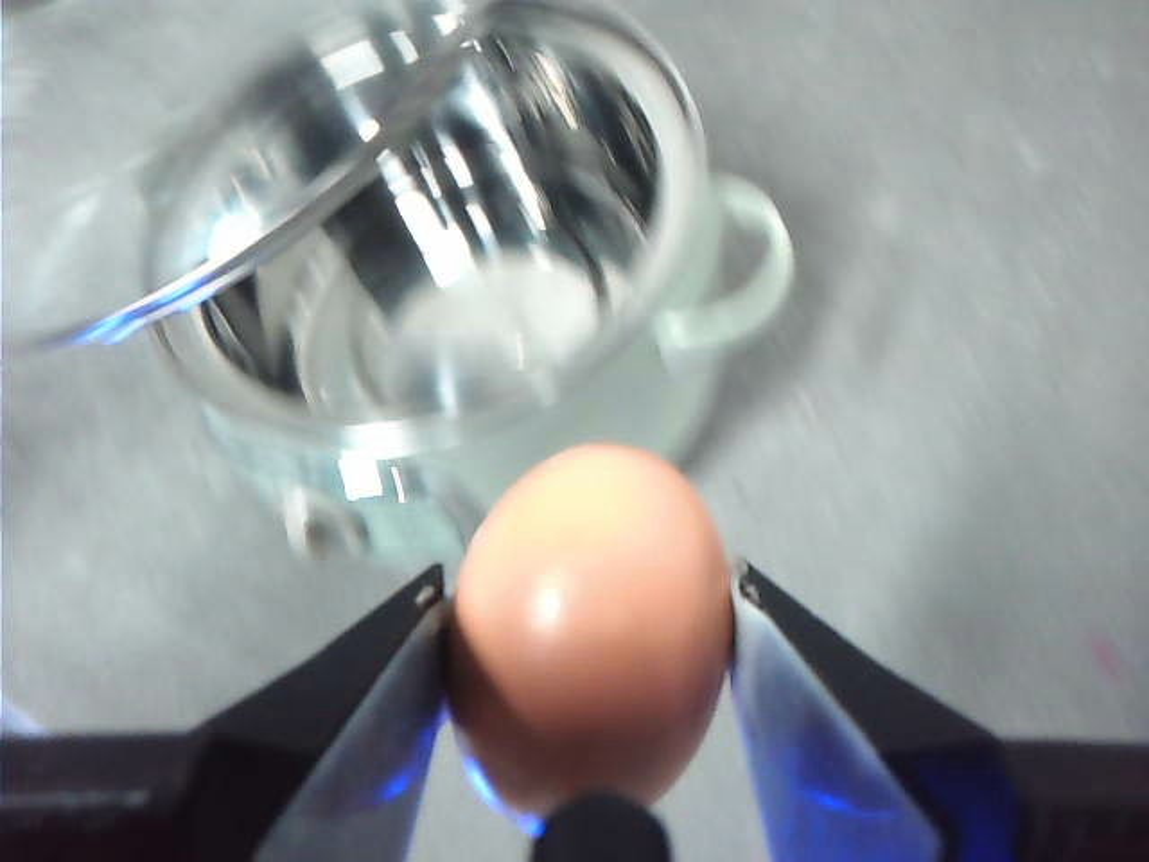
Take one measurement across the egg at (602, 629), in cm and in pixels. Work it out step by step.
Physical size ≈ 4.0 cm
Edge pixels: (449, 629), (731, 629)
Apparent size = 731 - 449 = 282 px
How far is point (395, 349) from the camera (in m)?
0.437
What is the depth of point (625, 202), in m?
0.397
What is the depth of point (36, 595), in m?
0.432
